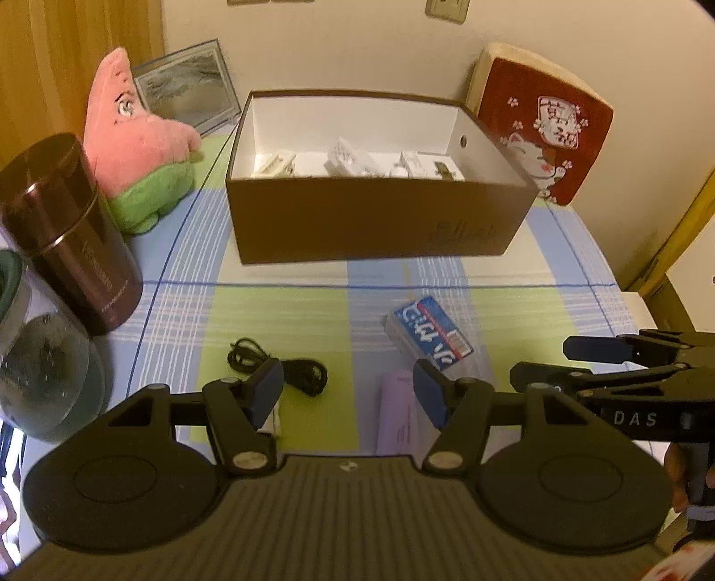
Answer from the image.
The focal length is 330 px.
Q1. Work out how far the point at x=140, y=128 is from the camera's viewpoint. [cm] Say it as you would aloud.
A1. Thirty-one centimetres.

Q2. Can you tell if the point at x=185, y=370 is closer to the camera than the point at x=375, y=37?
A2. Yes.

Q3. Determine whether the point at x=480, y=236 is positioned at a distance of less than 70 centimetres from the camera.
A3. Yes.

